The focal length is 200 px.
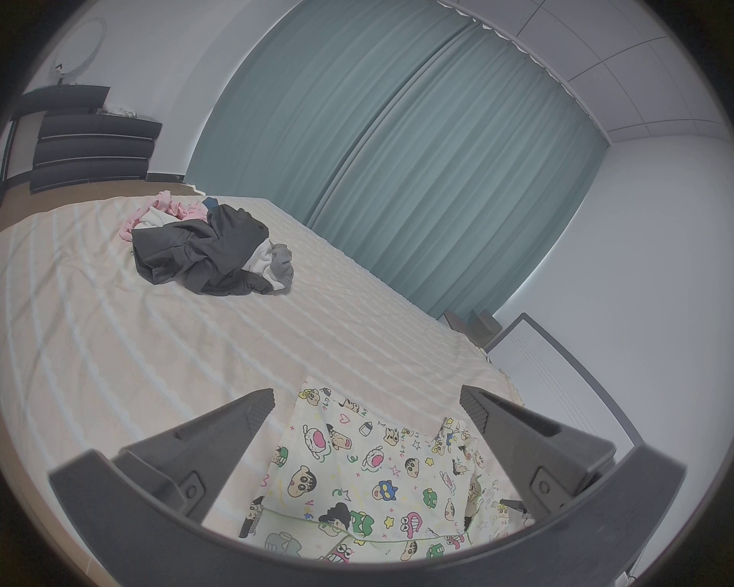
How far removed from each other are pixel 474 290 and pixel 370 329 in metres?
1.246

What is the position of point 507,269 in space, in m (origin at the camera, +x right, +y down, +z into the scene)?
(1.185, -0.196, 1.438)

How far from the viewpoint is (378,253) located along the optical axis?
5.029ft

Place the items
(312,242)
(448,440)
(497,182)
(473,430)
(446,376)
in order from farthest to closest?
(497,182), (312,242), (446,376), (473,430), (448,440)

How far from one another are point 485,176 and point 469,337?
1243 millimetres

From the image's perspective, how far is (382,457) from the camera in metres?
0.320

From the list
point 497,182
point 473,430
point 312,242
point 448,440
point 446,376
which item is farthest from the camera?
point 497,182

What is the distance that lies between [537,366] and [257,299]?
1.432 m

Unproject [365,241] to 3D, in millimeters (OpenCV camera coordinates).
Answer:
(-6, -406, 1515)

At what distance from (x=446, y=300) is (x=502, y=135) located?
1.426 metres

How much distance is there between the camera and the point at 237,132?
1278 millimetres

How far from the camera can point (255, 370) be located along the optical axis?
1.074ft

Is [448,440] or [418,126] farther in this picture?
[418,126]

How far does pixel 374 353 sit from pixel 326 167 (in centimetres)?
140.0

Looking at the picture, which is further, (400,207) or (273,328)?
(400,207)

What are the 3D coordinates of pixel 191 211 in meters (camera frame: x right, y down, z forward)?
(-0.477, -0.224, 0.405)

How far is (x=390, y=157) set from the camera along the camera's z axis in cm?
125.9

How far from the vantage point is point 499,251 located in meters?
1.395

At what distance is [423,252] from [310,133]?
1295 mm

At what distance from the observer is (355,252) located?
1.558 metres

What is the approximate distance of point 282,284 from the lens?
53.2 centimetres

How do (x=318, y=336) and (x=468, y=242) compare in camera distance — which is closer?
(x=318, y=336)

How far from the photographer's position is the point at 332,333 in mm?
563
